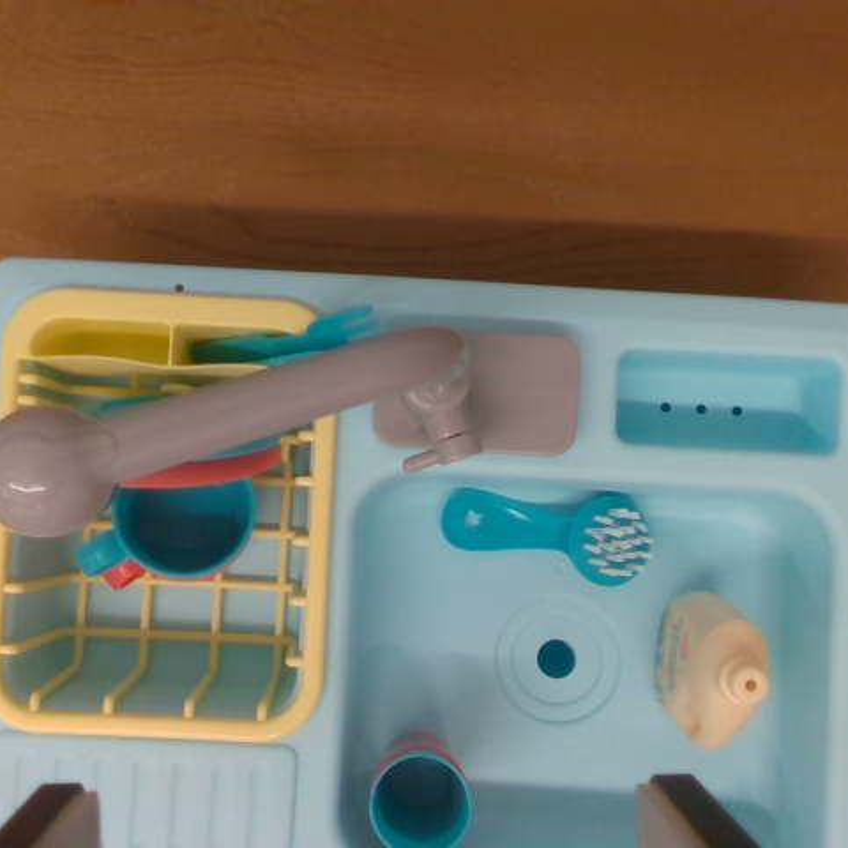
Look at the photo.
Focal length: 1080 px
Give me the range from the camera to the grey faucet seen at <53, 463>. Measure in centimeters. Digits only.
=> 25.9
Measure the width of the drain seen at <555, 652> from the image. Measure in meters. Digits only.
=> 0.057
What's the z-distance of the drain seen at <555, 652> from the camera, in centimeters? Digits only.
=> 51.0
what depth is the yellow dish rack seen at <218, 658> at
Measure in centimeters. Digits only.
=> 50.1
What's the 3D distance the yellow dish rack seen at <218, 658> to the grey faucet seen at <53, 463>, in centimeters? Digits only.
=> 26.0
